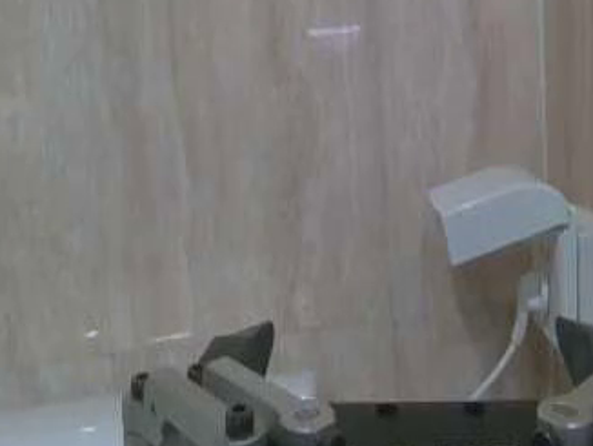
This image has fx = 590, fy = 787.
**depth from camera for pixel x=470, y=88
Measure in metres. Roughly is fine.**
0.58

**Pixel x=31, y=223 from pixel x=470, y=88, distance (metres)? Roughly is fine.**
0.45

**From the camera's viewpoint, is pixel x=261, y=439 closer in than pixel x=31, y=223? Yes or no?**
yes

